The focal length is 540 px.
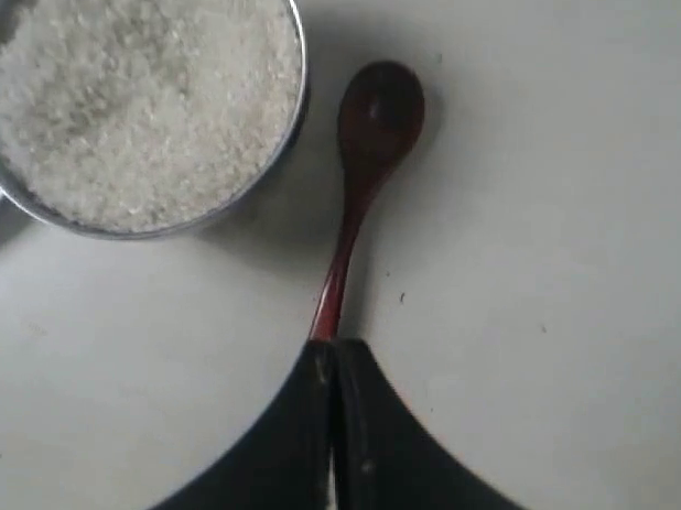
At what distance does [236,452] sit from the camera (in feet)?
0.247

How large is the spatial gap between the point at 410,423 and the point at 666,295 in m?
0.211

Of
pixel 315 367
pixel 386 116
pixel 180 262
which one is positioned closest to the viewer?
pixel 315 367

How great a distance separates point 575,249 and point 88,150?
216 mm

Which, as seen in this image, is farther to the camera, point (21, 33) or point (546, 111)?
point (546, 111)

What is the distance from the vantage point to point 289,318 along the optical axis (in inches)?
10.25

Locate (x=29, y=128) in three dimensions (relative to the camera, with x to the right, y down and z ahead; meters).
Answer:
(-0.126, -0.051, 0.219)

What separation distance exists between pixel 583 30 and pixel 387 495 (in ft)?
0.865

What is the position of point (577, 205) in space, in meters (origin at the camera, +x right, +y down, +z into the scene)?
(0.110, -0.023, 0.253)

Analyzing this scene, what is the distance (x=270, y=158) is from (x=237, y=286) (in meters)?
0.085

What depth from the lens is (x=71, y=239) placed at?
0.273 metres

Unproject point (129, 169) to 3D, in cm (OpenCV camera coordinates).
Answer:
(-8.3, -3.4, 21.4)

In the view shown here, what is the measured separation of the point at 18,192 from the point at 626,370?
26.5 cm

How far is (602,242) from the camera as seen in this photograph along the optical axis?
25.1 cm

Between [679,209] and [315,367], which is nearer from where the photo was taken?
[315,367]

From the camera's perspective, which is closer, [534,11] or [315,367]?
[315,367]

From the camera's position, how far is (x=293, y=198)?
264 millimetres

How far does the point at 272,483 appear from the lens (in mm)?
67

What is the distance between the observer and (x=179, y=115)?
221mm

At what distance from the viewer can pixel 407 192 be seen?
0.260 meters

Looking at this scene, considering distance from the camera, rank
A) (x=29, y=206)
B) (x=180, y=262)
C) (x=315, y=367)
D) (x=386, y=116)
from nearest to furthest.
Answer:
(x=315, y=367)
(x=29, y=206)
(x=386, y=116)
(x=180, y=262)

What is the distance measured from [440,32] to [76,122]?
6.81 inches

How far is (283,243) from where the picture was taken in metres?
0.263
